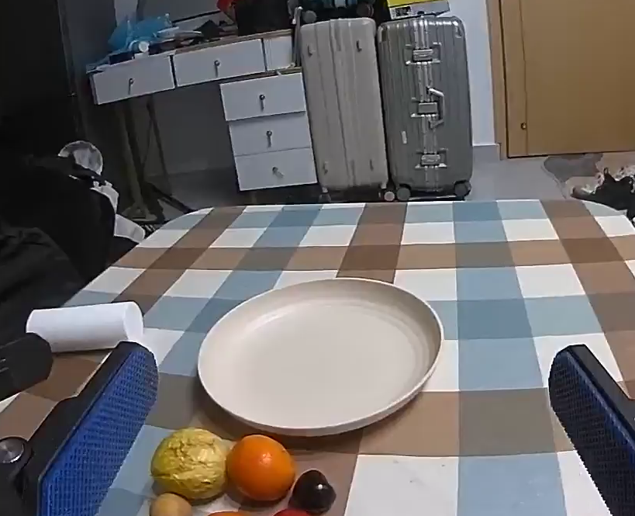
The surface at (607, 99) sits 2.07 meters from the camera.
In this image, the depth of the surface at (415, 503) is roughly 0.26 meters.
The range from the camera to the surface at (571, 395) is 0.10 meters.
In the comparison between the surface at (141, 211) and the surface at (193, 83), the closer to the camera is the surface at (193, 83).
